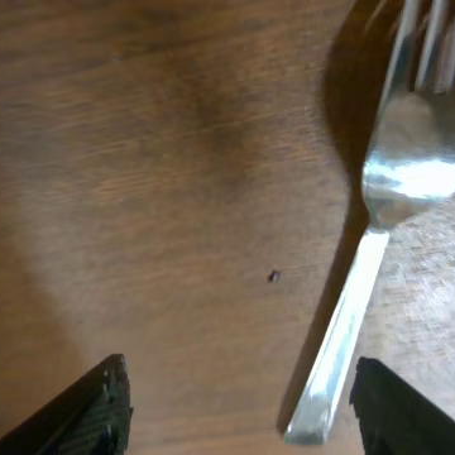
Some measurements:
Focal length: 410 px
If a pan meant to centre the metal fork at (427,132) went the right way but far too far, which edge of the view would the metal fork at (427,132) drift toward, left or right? left
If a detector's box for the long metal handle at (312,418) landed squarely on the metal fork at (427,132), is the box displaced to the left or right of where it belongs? right
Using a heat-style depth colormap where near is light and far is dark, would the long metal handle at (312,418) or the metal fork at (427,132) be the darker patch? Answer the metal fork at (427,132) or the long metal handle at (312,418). the long metal handle
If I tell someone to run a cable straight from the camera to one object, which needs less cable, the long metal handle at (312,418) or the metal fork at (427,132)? the metal fork
